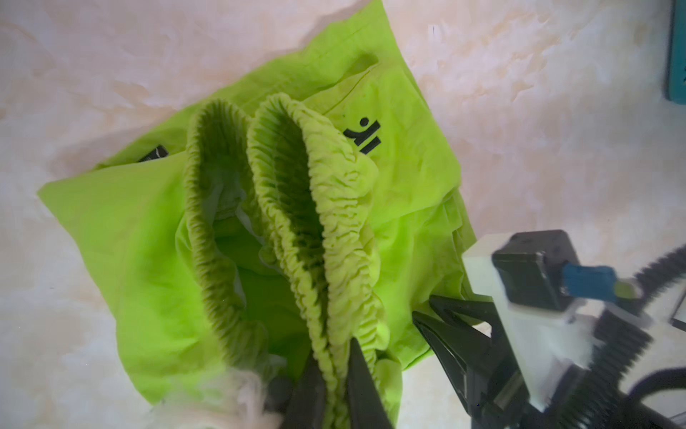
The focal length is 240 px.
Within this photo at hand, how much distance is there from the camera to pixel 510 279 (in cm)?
13.8

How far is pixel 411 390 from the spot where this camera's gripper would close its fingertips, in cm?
23.7

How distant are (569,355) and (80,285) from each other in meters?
0.368

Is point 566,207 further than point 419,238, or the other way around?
point 566,207

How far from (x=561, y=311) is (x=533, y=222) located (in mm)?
169

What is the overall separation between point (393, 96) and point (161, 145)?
0.196m

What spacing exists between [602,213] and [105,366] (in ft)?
1.760

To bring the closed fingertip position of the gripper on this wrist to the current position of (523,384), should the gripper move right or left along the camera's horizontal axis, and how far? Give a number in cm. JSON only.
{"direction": "right", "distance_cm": 11.5}

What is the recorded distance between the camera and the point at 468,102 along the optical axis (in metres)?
0.233

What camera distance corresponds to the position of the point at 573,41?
23.8 centimetres

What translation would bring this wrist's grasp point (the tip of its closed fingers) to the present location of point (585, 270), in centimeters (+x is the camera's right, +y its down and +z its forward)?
(13.0, -2.4, 2.9)

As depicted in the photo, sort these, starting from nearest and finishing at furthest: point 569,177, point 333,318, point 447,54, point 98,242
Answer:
point 333,318 → point 98,242 → point 447,54 → point 569,177

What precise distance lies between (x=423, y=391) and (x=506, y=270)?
207mm

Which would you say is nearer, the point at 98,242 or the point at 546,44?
the point at 98,242

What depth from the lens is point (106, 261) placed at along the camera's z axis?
0.146 meters

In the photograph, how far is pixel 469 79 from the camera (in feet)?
0.753

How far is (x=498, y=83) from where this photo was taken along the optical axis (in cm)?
23.4

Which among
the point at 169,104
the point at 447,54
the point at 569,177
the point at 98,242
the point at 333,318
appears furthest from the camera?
the point at 569,177

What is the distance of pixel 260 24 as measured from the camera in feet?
0.655

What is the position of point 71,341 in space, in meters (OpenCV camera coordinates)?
(-0.237, 0.108, 0.215)

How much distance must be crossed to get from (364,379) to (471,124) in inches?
9.64

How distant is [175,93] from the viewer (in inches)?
7.83

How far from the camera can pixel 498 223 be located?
0.839 ft

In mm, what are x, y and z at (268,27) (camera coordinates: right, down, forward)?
(-56, -146, 201)

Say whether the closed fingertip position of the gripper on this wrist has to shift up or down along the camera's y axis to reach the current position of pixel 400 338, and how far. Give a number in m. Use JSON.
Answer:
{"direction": "down", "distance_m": 0.066}

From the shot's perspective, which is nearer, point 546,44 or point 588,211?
point 546,44

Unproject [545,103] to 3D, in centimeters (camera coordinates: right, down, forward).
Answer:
(21.5, -10.5, 24.4)
